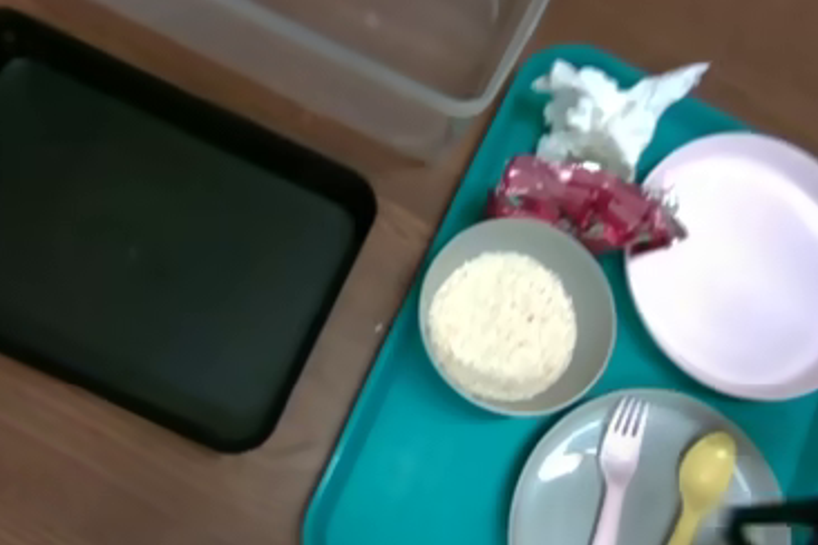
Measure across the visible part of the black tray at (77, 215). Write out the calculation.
Actual size ≈ 19.2 cm
Edge pixels: (34, 365), (167, 84)
Apparent size = √((167 - 34)² + (365 - 84)²) = 311 px
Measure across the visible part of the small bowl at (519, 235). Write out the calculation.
Actual size ≈ 12.0 cm
Edge pixels: (517, 220), (517, 414)
Apparent size = 414 - 220 = 194 px
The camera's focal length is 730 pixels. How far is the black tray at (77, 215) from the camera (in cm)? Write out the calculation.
Depth = focal length × actual size / apparent size = 730 × 19.2 / 311 = 45.1 cm
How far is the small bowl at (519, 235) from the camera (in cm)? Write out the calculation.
Depth = focal length × actual size / apparent size = 730 × 12.0 / 194 = 45.2 cm
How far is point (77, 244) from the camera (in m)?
0.45
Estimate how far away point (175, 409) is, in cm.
44.3
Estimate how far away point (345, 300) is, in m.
0.47
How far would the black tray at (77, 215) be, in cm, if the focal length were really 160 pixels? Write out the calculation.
Depth = focal length × actual size / apparent size = 160 × 19.2 / 311 = 9.9 cm
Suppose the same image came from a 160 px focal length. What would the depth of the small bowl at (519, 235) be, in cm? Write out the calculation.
Depth = focal length × actual size / apparent size = 160 × 12.0 / 194 = 9.9 cm
